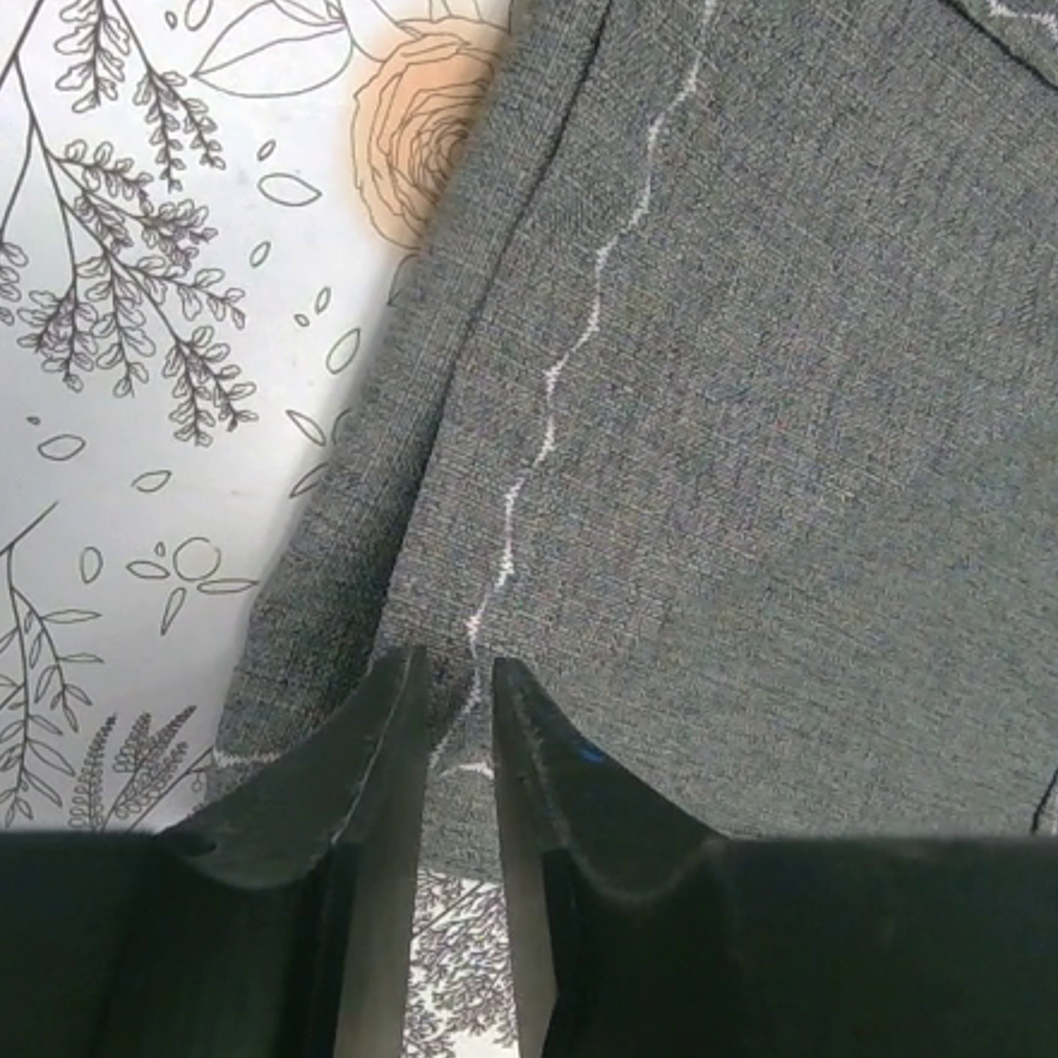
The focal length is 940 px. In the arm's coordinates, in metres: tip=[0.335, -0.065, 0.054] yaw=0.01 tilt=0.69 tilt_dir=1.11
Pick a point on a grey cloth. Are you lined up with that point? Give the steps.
Grey cloth: pixel (807, 401)
Going straight down, the gripper lands at: (405, 617)
Offset right in the image ≈ 0.086 m
Offset up in the image ≈ 0.037 m
Image right, in the arm's axes = (cos(yaw), sin(yaw)) = (cos(0.01), sin(0.01)) = (1.000, 0.010)
Image up, in the arm's axes = (-sin(yaw), cos(yaw)) = (-0.010, 1.000)
Move = offset right × image right + offset up × image up = 0.086 × (1.000, 0.010) + 0.037 × (-0.010, 1.000) = (0.086, 0.038) m
New position = tip + move = (0.335, -0.065) + (0.086, 0.038) = (0.421, -0.027) m
Length of the move = √(0.086² + 0.038²) = 0.094 m
Lined up (within 0.02 m)? 0.094 ≥ 0.02, so no
